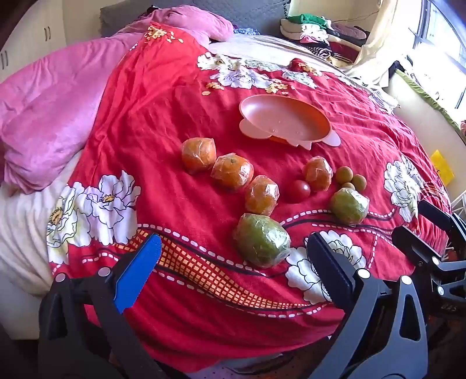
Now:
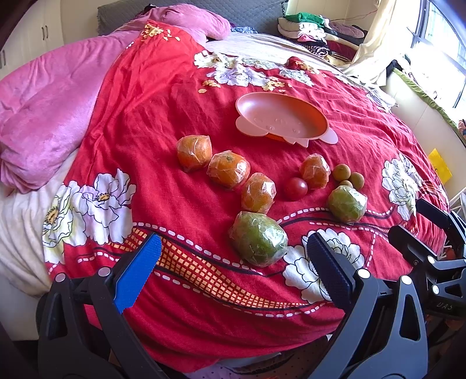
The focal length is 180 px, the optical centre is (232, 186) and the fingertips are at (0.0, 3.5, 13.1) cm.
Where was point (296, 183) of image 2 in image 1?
[299, 185]
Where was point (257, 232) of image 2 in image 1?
[260, 234]
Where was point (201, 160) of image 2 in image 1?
[205, 163]
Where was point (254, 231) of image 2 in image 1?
[257, 232]
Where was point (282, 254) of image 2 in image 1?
[285, 255]
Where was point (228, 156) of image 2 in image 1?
[232, 158]
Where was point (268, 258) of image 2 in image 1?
[271, 259]
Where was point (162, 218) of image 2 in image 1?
[166, 219]
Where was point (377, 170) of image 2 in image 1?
[379, 172]
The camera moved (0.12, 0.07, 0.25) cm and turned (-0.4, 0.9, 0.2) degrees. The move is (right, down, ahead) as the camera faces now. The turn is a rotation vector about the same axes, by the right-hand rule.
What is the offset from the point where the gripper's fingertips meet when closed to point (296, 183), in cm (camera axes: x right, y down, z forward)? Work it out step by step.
In image 1: (299, 185)
Lens distortion: small
Without the rotation = (299, 185) rotated by (0.4, -0.9, -0.2) degrees = (296, 184)
Parallax in y = 184 - 183 = 1 px, too small to triangulate
Depth by eye ≈ 19.4 cm
Right of the camera ≈ 7.2 cm
Down from the camera ≈ -0.4 cm
Offset = (right, down, depth) - fingertips = (7.2, -0.4, 19.4) - (0.0, 3.5, 13.1) = (7.2, -3.9, 6.3) cm
Between the fingers? no
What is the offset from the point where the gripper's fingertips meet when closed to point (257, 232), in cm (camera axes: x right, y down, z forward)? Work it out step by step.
In image 1: (260, 234)
Lens distortion: small
Without the rotation = (260, 234) rotated by (0.4, -0.9, -0.2) degrees = (257, 232)
Parallax in x = 257 - 257 = 0 px, too small to triangulate
Depth by eye ≈ 14.4 cm
Right of the camera = (x - centre x) * depth / focal length = (257 - 232) * 14.4 / 180 = 2.0 cm
Down from the camera = (y - centre y) * depth / focal length = (232 - 186) * 14.4 / 180 = 3.7 cm
Offset = (right, down, depth) - fingertips = (2.0, 3.7, 14.4) - (0.0, 3.5, 13.1) = (2.0, 0.2, 1.3) cm
Between the fingers? maybe
